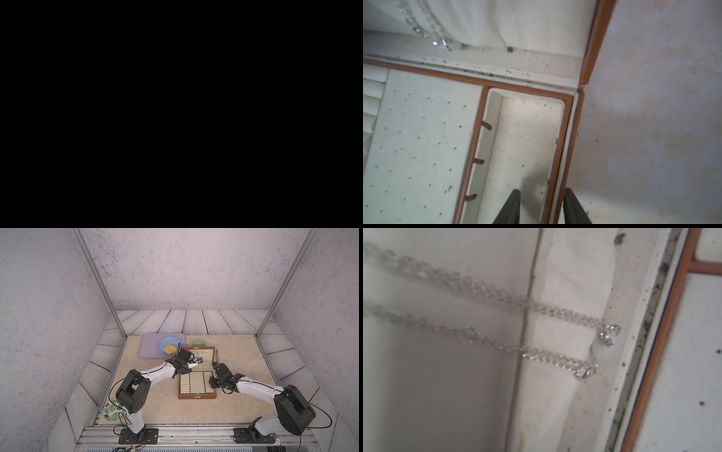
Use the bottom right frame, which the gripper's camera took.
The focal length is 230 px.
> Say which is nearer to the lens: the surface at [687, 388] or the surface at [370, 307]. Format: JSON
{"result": "surface at [370, 307]"}
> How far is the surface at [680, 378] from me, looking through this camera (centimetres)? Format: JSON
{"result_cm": 9.2}
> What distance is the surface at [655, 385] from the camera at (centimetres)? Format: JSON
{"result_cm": 9.4}
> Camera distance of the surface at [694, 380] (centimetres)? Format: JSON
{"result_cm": 9.0}
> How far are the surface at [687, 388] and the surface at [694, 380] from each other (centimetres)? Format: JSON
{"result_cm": 0.3}
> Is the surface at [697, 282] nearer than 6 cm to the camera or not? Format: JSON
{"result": false}
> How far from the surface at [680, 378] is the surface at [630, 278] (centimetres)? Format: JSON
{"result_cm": 3.8}
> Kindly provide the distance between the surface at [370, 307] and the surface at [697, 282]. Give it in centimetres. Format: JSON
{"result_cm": 10.3}
